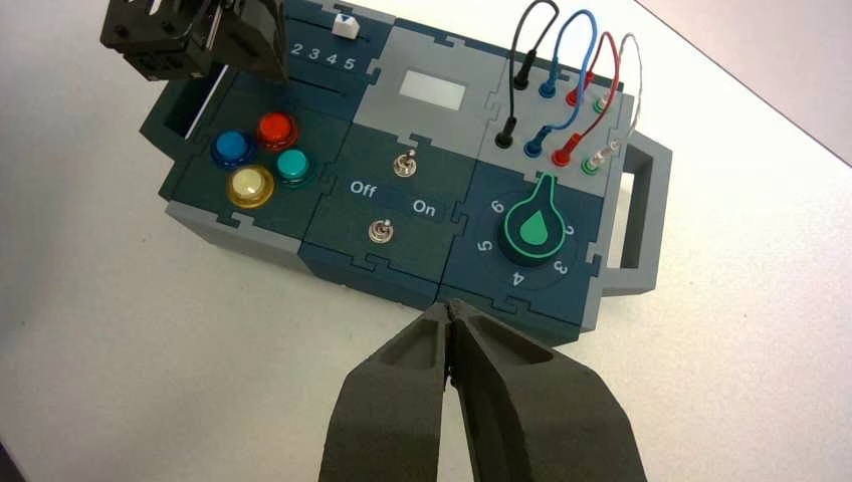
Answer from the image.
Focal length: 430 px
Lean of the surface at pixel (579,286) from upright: 89°
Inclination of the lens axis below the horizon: 73°
